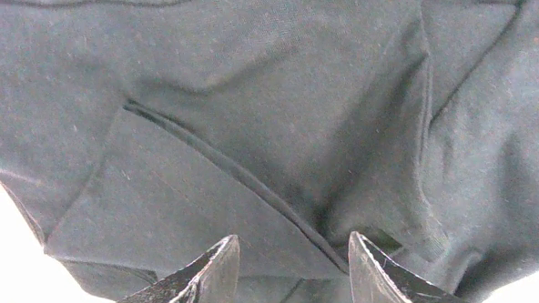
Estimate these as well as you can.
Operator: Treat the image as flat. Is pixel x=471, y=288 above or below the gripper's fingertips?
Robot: below
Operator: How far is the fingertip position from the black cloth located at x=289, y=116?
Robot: 55mm
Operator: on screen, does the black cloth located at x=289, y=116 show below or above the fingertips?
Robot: above
